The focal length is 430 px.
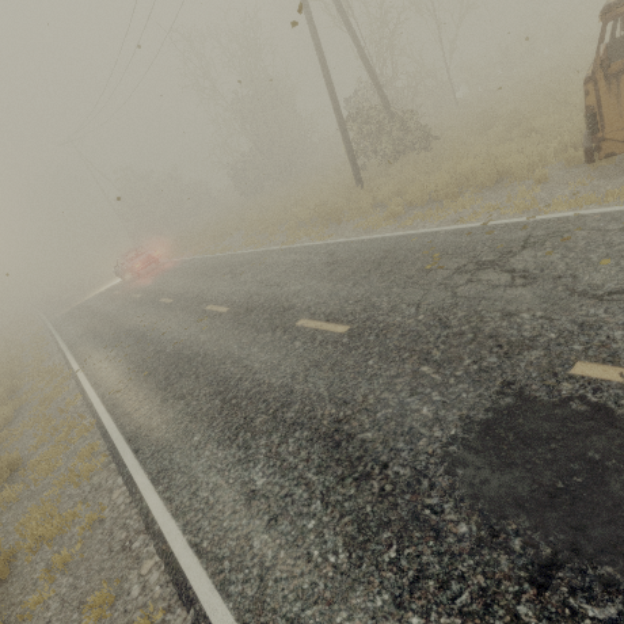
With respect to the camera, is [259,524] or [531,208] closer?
[259,524]

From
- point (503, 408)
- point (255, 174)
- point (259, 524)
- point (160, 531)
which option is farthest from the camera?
point (255, 174)

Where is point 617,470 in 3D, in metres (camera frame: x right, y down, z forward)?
(2.16, 1.12, 2.89)

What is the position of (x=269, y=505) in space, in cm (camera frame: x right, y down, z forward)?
(-44, 201, 435)

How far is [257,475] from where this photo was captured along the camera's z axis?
4864mm

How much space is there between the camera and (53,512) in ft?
22.3

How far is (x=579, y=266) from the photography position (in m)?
5.34

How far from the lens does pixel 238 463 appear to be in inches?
207

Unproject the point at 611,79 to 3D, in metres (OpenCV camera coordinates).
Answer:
(4.77, -3.67, 7.06)

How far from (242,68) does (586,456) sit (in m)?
34.9

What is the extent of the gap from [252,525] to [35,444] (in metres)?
8.36

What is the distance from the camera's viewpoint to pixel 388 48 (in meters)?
19.4

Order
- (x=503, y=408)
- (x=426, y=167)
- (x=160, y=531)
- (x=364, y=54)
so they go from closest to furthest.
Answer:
(x=503, y=408) < (x=160, y=531) < (x=426, y=167) < (x=364, y=54)

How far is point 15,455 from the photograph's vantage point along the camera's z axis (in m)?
9.51

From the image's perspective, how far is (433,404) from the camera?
4.39 meters

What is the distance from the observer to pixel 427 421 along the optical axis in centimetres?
422

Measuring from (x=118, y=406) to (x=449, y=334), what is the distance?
23.3 feet

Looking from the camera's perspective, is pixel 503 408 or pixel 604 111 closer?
pixel 503 408

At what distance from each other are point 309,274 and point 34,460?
707cm

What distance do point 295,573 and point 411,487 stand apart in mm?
1228

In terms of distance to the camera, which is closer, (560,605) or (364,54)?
(560,605)

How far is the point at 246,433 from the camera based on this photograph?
5.72m
